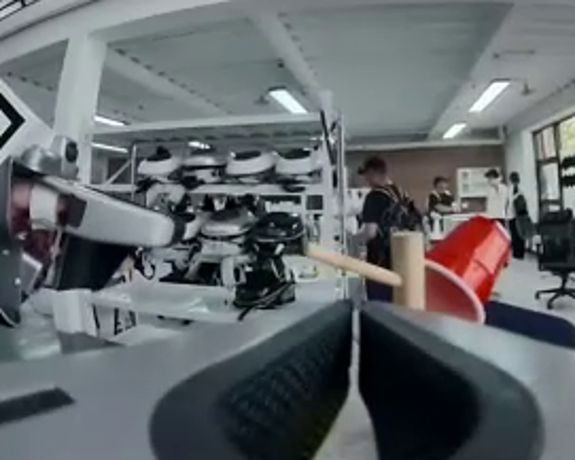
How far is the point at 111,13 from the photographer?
82.79 inches

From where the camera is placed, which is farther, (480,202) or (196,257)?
(480,202)

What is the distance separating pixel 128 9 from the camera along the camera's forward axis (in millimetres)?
2043

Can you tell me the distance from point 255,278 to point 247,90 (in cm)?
312.3

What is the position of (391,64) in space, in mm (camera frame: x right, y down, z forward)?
(1143, -1865, 3149)

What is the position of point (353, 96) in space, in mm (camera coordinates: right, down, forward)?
(917, -1928, 4284)

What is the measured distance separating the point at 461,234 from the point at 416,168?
17.483ft

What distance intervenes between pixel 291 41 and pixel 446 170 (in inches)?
139.80

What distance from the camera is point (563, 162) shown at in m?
3.900

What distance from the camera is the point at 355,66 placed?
329.8 cm

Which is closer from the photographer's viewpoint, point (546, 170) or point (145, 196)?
point (145, 196)

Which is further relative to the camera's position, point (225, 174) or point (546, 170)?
point (546, 170)

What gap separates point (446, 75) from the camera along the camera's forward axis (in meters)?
3.292

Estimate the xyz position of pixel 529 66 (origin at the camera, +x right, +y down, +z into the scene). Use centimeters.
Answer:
(288.5, -186.8, 276.6)

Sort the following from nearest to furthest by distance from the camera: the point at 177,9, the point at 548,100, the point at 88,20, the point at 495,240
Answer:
the point at 495,240
the point at 177,9
the point at 88,20
the point at 548,100

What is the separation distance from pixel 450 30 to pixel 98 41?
3.181 m

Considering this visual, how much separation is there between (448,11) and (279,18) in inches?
57.61

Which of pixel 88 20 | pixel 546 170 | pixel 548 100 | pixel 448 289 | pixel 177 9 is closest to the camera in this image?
pixel 448 289

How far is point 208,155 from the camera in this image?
85.33 inches

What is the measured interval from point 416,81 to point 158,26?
3112mm

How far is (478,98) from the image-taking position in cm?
325.8

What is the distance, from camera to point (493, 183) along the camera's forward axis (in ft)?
14.504

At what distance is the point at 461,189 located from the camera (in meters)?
4.816
